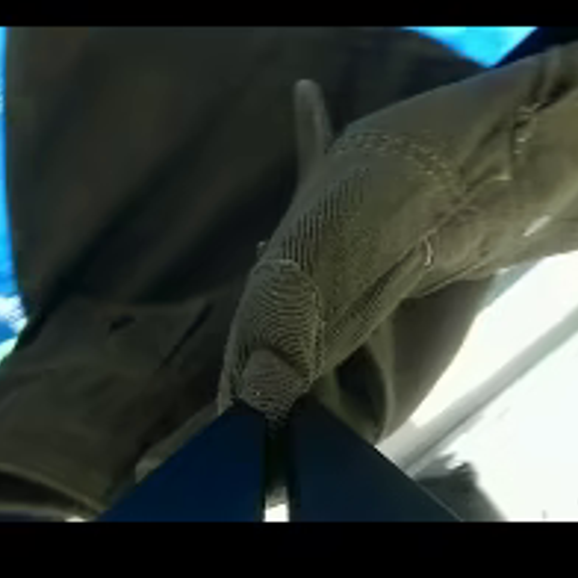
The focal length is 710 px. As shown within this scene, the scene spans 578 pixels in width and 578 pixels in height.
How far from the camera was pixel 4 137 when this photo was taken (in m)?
0.35

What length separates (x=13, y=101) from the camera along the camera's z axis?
13.72 inches

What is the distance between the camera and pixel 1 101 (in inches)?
13.72

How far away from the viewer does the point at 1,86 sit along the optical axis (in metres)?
0.35

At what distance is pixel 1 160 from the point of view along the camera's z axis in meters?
0.36
